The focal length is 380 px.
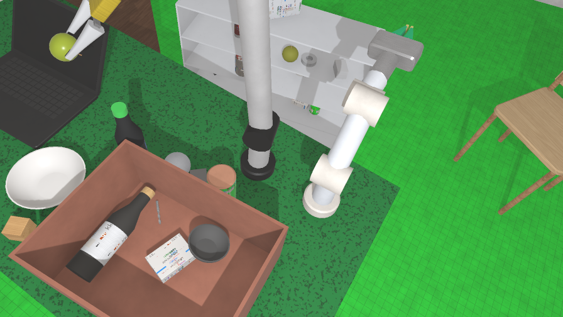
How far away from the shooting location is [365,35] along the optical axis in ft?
5.211

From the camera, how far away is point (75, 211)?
2.529 ft

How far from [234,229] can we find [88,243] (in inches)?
12.14

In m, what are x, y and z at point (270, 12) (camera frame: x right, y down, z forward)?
(-0.044, -0.590, 1.549)

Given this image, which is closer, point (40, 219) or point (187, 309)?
point (187, 309)

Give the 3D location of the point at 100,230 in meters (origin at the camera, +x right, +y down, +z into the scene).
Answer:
(-0.389, 0.154, 0.822)

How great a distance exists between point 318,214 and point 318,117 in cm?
105.8

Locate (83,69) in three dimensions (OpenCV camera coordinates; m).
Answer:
(-0.553, -0.249, 1.072)

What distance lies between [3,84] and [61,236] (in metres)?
0.578

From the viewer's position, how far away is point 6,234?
32.27 inches

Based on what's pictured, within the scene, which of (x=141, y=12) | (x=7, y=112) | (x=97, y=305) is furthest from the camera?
(x=141, y=12)

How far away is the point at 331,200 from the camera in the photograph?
0.939 metres

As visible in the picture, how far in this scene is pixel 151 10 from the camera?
6.011ft

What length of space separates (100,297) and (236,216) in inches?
12.90

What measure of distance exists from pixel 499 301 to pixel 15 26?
2.236m

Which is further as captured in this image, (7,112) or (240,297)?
(7,112)

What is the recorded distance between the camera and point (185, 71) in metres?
1.190

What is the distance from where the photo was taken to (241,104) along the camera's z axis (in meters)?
1.140

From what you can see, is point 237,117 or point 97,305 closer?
point 97,305

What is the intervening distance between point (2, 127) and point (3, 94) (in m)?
0.117

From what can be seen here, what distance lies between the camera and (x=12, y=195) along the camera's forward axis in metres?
0.865

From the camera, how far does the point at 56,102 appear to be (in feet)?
3.464

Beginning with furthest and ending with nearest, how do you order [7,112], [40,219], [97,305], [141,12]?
1. [141,12]
2. [7,112]
3. [40,219]
4. [97,305]
